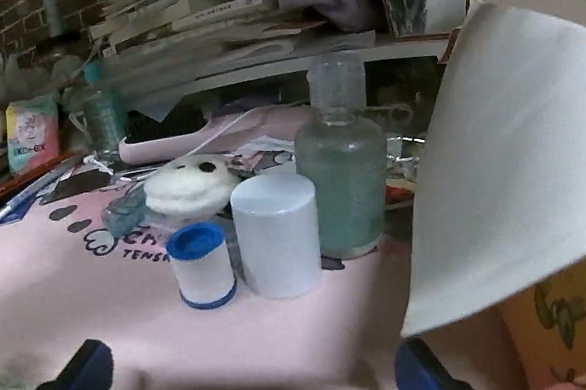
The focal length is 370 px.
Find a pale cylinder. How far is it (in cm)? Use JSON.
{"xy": [275, 240], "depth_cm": 16.5}
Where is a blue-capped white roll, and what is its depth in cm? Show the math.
Pixel: (203, 265)
Edges: (190, 225), (212, 309)
Size in pixels = √((212 − 190)² + (309 − 225)²) = 87 px
Physical size ≈ 4.3 cm
Depth = focal length × physical size ÷ size in pixels = 370 × 4.3 ÷ 87 = 18.3 cm
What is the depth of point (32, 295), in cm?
21.2
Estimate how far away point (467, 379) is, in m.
0.125
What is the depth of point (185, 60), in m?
0.354
